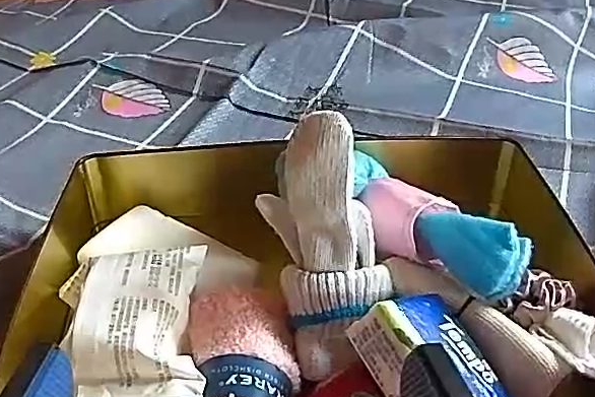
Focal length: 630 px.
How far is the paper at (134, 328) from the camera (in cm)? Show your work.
Real size ≈ 5.2 cm
Edges: (70, 327), (184, 329)
Apparent size = √((184 - 70)² + (329 - 327)²) = 114 px
Depth = focal length × real size / apparent size = 630 × 5.2 / 114 = 28.7 cm
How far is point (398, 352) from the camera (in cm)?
23.1
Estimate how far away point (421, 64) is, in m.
0.548
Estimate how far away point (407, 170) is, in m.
0.379
